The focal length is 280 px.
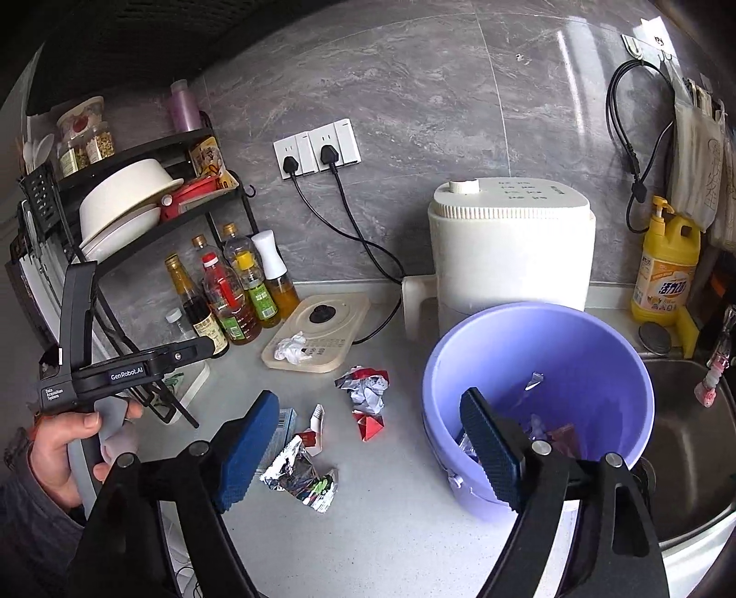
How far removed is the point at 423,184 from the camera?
1.475 feet

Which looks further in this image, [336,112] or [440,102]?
[336,112]

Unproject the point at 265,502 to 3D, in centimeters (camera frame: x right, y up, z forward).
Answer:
(-13.1, -24.0, 28.7)

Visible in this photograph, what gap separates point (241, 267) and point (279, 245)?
0.12 meters

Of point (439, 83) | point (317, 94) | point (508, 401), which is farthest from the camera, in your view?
point (317, 94)

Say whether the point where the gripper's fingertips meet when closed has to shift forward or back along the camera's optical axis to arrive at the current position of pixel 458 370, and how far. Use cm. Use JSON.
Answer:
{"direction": "forward", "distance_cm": 11.7}

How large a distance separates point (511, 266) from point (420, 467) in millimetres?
247

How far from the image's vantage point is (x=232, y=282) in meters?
0.55

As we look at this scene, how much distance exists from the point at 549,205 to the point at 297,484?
1.296 ft

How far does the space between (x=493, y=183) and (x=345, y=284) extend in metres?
0.40

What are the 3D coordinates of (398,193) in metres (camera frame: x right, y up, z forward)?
(0.055, 0.219, 0.475)

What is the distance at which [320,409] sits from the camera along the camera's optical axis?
367 millimetres

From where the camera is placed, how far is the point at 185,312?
54.4 cm

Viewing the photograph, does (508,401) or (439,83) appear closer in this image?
(508,401)

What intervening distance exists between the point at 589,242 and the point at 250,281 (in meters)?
0.61

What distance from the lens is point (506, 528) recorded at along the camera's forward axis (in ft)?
0.67

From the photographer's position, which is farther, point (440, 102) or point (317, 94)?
point (317, 94)

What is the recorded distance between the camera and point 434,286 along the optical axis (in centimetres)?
39.2

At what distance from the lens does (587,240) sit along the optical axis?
0.706 ft

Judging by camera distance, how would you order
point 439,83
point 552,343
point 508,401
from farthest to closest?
point 439,83 > point 508,401 > point 552,343

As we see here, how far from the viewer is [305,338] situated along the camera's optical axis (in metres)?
0.52

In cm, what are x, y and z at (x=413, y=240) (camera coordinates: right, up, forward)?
(8.6, 14.2, 52.2)

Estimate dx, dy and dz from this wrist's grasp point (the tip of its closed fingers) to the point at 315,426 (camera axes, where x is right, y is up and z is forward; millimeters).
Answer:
(-72, -114, 229)

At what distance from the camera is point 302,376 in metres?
0.48

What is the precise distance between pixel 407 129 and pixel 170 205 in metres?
0.44

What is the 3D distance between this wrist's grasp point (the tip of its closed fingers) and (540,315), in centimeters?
20.3

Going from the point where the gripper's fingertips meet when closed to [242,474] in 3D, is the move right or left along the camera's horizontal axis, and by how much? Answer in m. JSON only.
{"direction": "left", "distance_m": 0.042}
